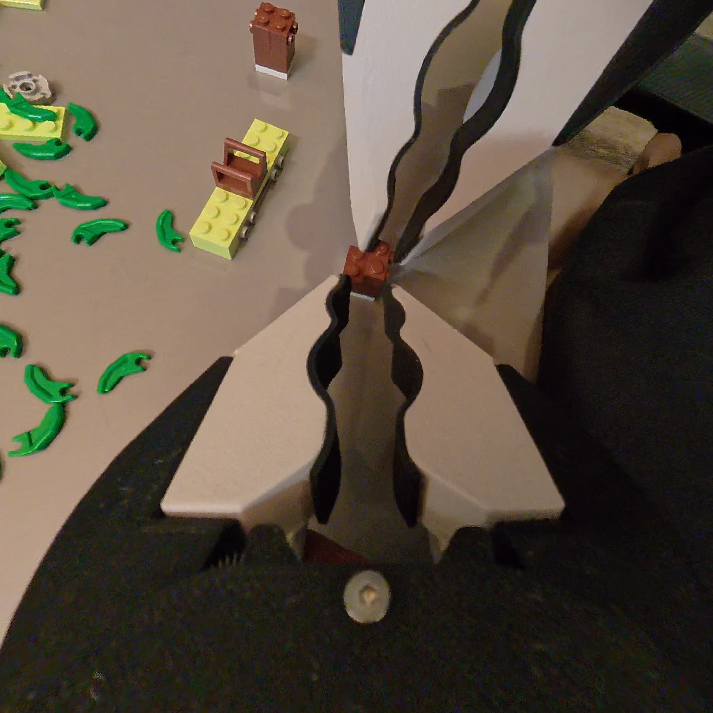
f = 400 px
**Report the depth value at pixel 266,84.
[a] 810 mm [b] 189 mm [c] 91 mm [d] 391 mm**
b

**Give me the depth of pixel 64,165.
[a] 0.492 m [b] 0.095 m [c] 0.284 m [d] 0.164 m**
d

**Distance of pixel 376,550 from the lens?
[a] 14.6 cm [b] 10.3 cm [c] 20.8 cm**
a

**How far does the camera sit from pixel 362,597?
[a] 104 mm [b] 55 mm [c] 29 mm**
b

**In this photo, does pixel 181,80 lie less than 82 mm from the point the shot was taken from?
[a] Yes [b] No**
b

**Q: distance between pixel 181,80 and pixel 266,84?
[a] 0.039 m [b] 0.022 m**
a

